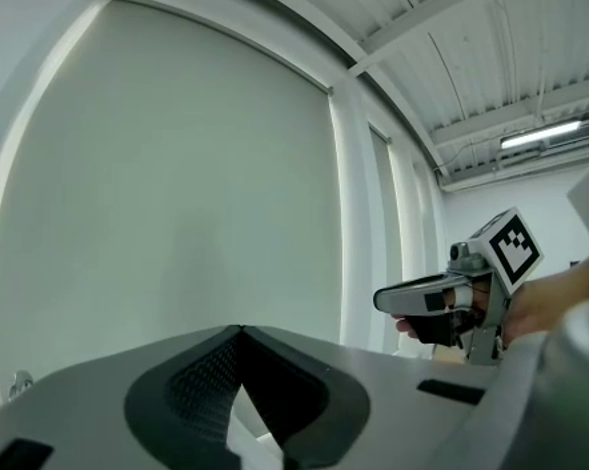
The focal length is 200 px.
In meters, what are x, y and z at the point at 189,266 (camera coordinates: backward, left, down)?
(-0.584, 0.332, 0.108)

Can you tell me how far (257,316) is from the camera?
29.62 inches

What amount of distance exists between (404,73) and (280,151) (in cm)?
164.5

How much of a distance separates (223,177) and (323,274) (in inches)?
27.05

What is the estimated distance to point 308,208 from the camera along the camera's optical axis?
1017 millimetres

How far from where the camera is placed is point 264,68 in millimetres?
932

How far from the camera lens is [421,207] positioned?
245.6 centimetres

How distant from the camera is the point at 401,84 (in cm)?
161.9

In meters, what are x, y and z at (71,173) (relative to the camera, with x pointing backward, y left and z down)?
(-0.340, 0.629, -0.177)

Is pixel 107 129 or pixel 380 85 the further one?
pixel 380 85

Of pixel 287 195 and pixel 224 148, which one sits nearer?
pixel 224 148

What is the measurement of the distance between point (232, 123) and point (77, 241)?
72.7 centimetres

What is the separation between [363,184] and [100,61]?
1398 mm

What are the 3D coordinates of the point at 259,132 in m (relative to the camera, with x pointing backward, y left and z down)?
(-0.847, 0.148, -0.473)

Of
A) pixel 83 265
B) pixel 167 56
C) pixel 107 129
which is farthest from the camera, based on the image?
pixel 167 56

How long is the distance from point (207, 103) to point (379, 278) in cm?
123.0

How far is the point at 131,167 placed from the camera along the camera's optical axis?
47.1 cm

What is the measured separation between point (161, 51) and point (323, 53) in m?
1.033

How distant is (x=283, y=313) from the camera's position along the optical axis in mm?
844

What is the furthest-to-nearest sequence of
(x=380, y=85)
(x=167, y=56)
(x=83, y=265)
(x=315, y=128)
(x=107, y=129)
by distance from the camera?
1. (x=380, y=85)
2. (x=315, y=128)
3. (x=167, y=56)
4. (x=107, y=129)
5. (x=83, y=265)

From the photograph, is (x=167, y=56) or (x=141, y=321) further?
(x=167, y=56)

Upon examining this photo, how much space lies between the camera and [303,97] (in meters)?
1.127

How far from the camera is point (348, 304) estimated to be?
115.0 cm
